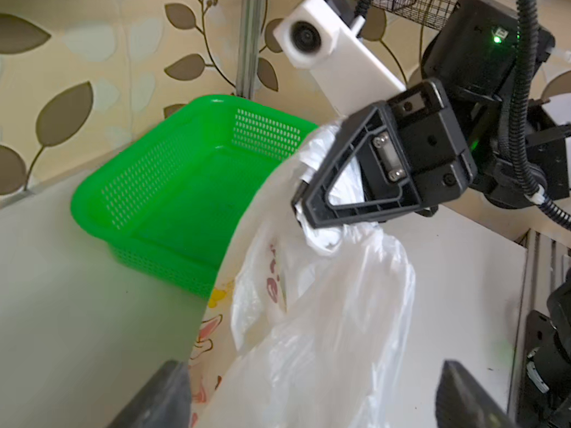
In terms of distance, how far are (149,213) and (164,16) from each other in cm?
34.4

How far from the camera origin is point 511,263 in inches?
24.39

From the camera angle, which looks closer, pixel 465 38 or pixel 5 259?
pixel 465 38

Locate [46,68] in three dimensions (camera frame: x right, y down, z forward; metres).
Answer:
(-0.344, -0.200, 0.543)

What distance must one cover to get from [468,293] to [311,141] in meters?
0.465

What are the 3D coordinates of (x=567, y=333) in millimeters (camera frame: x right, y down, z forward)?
(311, 122, 395)

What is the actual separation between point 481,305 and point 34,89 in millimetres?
723

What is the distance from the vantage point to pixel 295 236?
0.684 feet

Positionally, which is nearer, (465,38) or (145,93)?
(465,38)

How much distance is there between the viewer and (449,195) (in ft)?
0.687

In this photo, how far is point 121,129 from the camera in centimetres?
69.6

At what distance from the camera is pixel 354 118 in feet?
0.718

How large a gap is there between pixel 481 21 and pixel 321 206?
0.501 feet

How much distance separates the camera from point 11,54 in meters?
0.501

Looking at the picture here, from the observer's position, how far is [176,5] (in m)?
0.664

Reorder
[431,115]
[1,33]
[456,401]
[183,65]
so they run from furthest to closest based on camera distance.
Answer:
[183,65]
[1,33]
[431,115]
[456,401]

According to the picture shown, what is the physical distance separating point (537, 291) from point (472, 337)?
175 millimetres

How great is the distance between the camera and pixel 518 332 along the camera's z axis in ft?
1.728

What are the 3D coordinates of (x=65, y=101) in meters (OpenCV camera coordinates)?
(-0.342, -0.168, 0.588)

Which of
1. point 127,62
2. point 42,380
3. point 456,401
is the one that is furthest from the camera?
point 127,62

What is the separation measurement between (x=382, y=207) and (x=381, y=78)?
0.259 feet

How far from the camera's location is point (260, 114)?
678 millimetres
